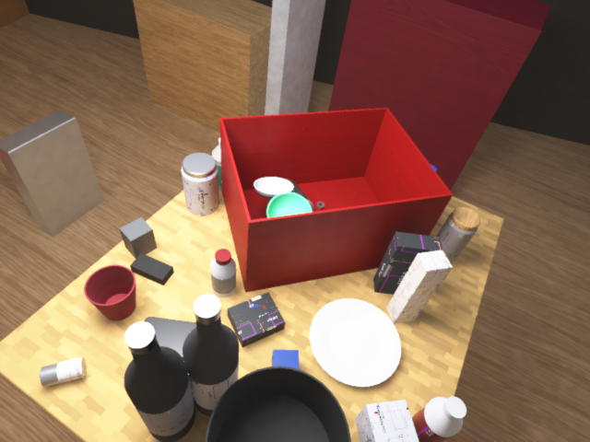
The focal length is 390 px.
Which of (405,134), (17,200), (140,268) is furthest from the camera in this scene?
(17,200)

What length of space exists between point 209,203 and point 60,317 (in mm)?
370

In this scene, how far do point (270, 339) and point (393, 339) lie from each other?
0.239 metres

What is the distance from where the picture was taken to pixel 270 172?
0.988m

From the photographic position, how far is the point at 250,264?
74.4 centimetres

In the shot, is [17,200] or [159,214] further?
[17,200]

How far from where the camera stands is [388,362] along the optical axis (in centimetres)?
73.7

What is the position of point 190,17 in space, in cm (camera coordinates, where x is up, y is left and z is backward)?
(113.1, 58.2, -219.0)

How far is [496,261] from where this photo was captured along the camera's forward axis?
2.182 metres

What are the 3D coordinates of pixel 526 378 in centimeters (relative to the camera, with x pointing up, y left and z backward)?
(-70.1, -102.8, -174.6)

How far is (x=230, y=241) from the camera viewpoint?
0.897 meters

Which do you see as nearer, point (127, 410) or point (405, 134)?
point (127, 410)

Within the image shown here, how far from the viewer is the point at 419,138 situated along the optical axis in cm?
222.4

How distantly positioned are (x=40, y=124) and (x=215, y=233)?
50.16 inches

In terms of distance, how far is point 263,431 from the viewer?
0.643 m

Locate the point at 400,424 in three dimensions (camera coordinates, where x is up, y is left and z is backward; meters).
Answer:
(-0.312, -0.162, -0.603)

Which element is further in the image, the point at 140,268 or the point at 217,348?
the point at 140,268

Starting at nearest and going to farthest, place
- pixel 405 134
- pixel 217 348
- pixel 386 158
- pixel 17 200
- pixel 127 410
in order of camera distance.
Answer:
pixel 217 348 < pixel 127 410 < pixel 405 134 < pixel 386 158 < pixel 17 200

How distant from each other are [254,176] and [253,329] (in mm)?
402

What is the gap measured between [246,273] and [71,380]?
0.343m

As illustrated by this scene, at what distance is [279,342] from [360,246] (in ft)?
0.817

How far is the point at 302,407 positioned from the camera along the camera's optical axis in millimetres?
674

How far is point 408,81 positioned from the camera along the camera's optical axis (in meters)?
2.056
